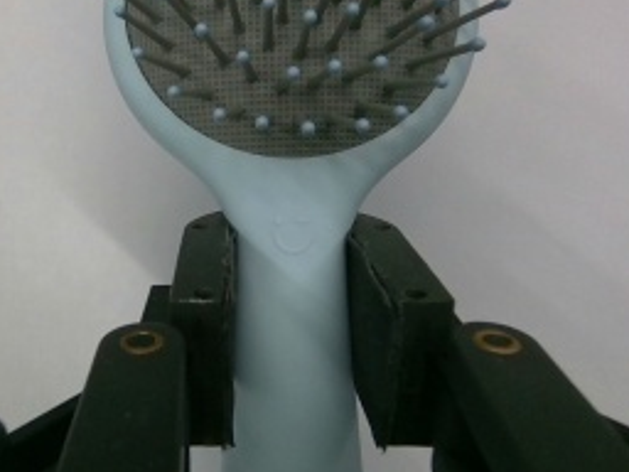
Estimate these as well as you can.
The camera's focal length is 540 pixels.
The image puts the hairbrush near (x=293, y=286) at a depth of 9.1 cm.
The image puts the spot at pixel (x=286, y=298) at a depth of 9.1 cm.
The image puts the spot at pixel (x=453, y=205) at a depth of 17.0 cm.
The image puts the spot at pixel (x=531, y=399) at a depth of 6.3 cm.
